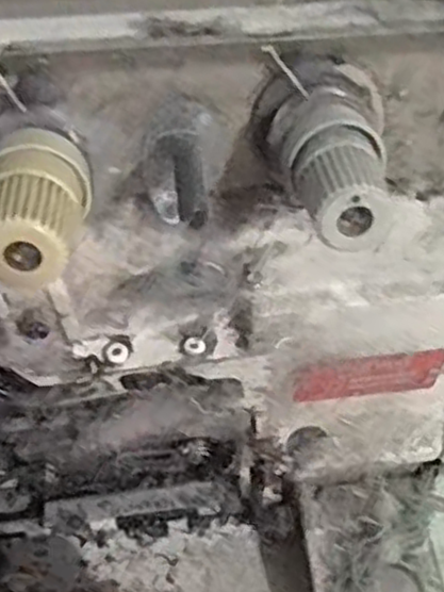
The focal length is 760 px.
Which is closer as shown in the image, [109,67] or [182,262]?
[109,67]

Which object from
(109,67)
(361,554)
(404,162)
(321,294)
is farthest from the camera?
(361,554)

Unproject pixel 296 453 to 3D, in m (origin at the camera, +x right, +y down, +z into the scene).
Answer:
(0.031, 0.064, 0.308)

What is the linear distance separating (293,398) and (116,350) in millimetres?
74

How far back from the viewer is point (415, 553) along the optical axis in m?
0.31

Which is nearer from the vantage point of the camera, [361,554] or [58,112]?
[58,112]

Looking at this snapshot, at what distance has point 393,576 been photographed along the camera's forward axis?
306mm

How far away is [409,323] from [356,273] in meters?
0.03

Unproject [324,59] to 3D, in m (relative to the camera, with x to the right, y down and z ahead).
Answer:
(0.024, -0.055, 0.180)

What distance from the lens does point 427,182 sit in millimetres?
209

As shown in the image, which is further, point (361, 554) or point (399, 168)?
point (361, 554)

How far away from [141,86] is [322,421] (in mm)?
165

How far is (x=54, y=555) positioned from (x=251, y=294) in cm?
14.4

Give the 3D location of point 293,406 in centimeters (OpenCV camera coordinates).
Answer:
(2.7, 4.2, 29.0)

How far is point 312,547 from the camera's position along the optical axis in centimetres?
27.6

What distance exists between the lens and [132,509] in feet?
0.99

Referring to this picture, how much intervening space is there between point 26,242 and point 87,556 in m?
0.19

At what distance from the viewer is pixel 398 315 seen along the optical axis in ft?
0.80

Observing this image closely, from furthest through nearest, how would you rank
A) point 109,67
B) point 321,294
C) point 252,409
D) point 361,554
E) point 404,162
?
1. point 361,554
2. point 252,409
3. point 321,294
4. point 404,162
5. point 109,67

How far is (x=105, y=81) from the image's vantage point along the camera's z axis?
181 mm

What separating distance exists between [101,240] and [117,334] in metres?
0.05

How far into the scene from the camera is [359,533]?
314 mm

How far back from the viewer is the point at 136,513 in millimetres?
303
